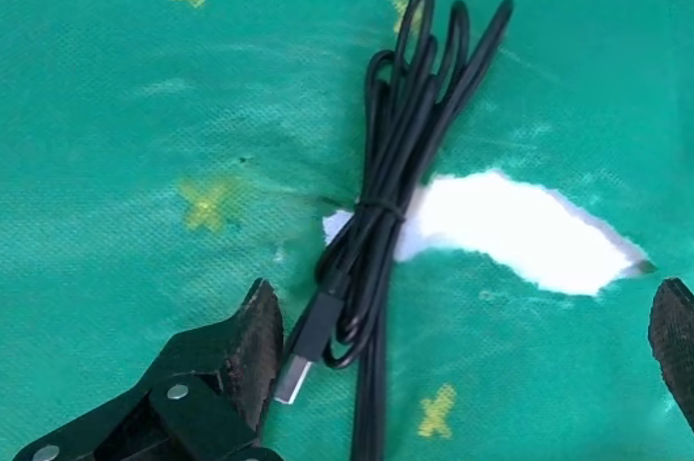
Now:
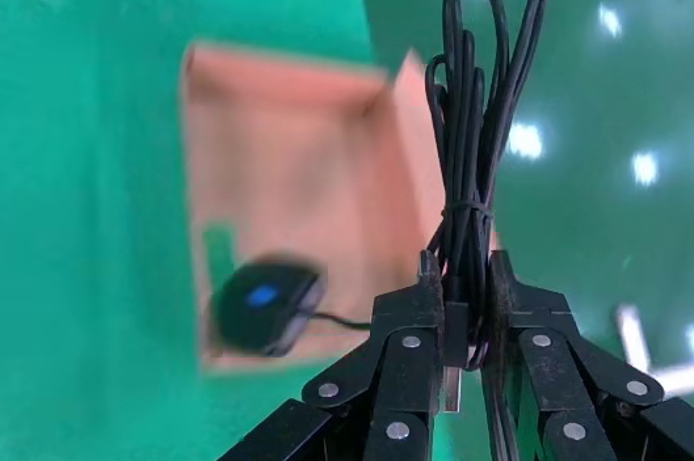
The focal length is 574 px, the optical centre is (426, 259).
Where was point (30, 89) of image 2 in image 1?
out of view
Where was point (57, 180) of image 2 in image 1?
out of view
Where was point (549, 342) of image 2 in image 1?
on the gripper
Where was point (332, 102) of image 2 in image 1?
out of view
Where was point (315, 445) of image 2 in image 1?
on the gripper
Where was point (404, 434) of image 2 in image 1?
on the gripper
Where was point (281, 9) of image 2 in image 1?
out of view
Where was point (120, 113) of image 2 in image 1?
out of view
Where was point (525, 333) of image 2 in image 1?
on the gripper
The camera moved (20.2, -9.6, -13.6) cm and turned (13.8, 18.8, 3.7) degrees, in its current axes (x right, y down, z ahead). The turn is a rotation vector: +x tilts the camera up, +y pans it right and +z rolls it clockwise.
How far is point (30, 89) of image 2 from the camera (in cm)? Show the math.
Match in image 1: out of view, so can't triangulate
Depth ≈ 40.6 cm
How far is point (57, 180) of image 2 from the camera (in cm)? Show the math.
Match in image 1: out of view, so can't triangulate
Depth ≈ 39.6 cm
